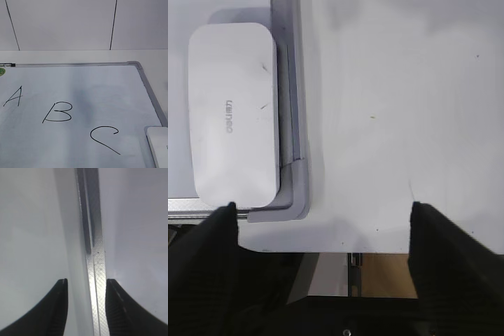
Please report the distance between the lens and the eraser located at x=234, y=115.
around 24.0 centimeters
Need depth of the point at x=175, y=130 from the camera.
around 27.9 centimeters
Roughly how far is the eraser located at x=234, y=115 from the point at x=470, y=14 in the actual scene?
around 19.0 centimeters
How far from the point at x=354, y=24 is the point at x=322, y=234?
around 17.3 centimeters
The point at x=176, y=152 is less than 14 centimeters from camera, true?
no
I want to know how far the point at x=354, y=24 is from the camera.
around 26.6 centimeters
